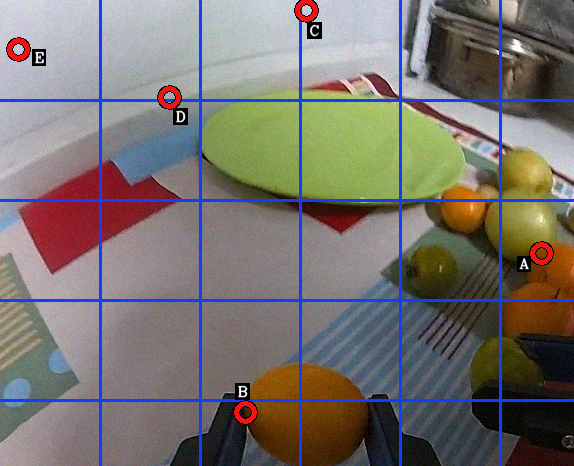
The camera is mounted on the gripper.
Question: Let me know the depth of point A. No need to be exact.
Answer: About 19 cm from the camera.

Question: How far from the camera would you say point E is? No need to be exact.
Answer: Point E sits about 22 cm away.

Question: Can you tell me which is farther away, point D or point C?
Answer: Point C is the more distant one.

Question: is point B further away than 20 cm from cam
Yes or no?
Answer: No.

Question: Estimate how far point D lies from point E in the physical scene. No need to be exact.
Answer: Best guess: 15 cm.

